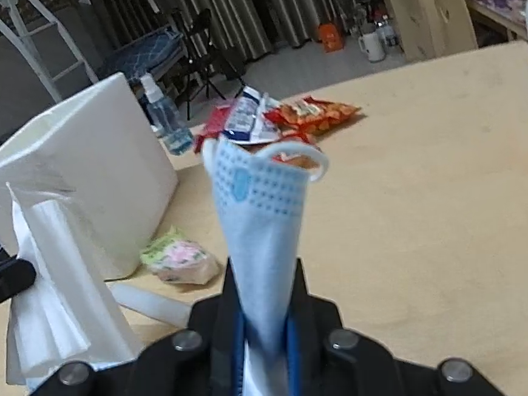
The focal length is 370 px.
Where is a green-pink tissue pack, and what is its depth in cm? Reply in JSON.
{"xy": [180, 260], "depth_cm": 29.3}
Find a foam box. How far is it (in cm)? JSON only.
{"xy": [92, 172], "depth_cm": 32.1}
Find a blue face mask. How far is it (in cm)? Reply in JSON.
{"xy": [265, 220], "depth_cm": 8.7}
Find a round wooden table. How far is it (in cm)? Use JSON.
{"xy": [474, 275], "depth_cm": 20.7}
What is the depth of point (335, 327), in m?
0.082
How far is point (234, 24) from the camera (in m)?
3.484
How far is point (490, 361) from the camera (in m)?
0.157
